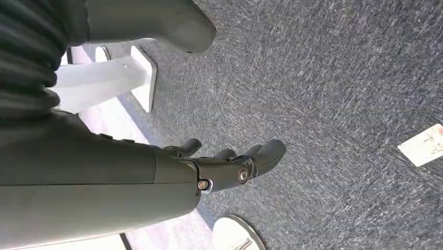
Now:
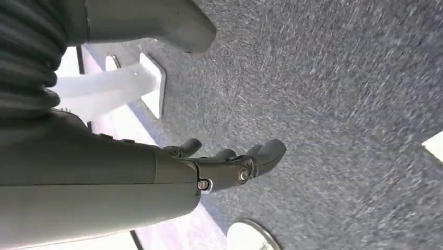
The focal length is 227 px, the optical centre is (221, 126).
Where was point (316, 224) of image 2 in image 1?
[297, 220]
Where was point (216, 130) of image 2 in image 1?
[205, 127]
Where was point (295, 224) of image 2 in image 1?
[278, 220]
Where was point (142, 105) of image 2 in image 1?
[132, 98]
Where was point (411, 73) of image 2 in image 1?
[390, 80]
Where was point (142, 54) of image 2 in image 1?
[133, 47]
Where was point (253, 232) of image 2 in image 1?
[237, 227]
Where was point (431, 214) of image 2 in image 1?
[402, 213]
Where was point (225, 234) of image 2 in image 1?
[211, 228]
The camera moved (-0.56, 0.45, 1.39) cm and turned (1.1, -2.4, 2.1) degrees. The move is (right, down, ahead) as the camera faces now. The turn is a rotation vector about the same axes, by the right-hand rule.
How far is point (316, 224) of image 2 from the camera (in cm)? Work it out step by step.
Same point in image 1: (297, 220)
Lens distortion: small
Without the rotation = (297, 220) rotated by (-1.1, 2.4, -2.1) degrees = (312, 224)
Shift in x = 312 − 316 = -4 px, too small to triangulate
Depth by eye ≈ 76.2 cm
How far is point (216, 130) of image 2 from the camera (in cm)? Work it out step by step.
Same point in image 1: (205, 127)
Lens distortion: small
Without the rotation = (205, 127) rotated by (-1.1, 2.4, -2.1) degrees = (215, 132)
Shift in y = 132 − 130 = 2 px, too small to triangulate
Depth by eye ≈ 100.9 cm
